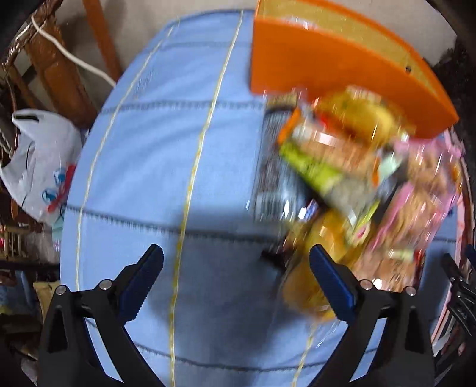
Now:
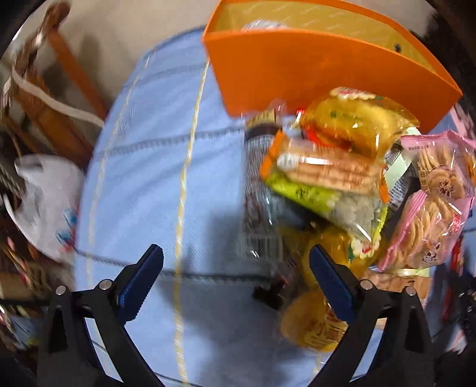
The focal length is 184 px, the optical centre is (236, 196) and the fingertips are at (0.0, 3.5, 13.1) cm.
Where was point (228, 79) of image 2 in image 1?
[263, 59]
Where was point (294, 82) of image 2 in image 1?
[318, 74]
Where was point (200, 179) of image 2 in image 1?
[218, 143]
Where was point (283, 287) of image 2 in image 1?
[289, 254]
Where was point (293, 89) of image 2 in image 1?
[313, 81]
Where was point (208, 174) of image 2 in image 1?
[226, 139]
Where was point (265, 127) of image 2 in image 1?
[288, 107]
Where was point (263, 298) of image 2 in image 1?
[269, 257]
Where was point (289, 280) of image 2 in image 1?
[293, 249]
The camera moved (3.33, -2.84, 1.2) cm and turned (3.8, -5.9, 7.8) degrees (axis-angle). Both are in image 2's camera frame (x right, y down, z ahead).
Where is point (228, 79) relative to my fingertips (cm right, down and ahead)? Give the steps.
Same point in image 1: (263, 59)
Lens distortion: too large to triangulate
Depth ~ 15.9 cm
Right of the camera ~ -0.8 cm
Down from the camera ~ -11.9 cm
From the fingertips = (right, down, depth) - fingertips = (-0.8, -11.9, 15.9) - (0.0, 3.5, 13.1) = (-0.8, -15.4, 2.8) cm
Between the fingers? no
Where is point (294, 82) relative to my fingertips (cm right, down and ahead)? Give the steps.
Same point in image 1: (318, 74)
Lens distortion: too large to triangulate
Depth ~ 15.6 cm
Right of the camera ~ 6.0 cm
Down from the camera ~ -11.8 cm
From the fingertips = (right, down, depth) - fingertips = (6.0, -11.8, 15.6) - (0.0, 3.5, 13.1) = (6.0, -15.3, 2.5) cm
Between the fingers? no
